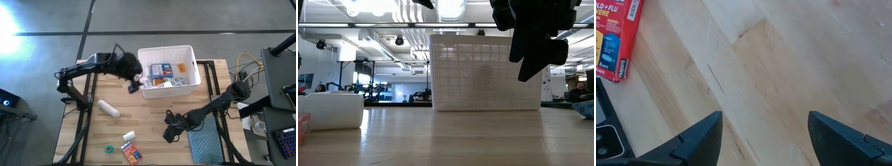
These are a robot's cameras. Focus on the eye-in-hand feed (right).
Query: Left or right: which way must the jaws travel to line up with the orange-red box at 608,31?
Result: Left.
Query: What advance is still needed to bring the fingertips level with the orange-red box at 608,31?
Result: About 154 millimetres.
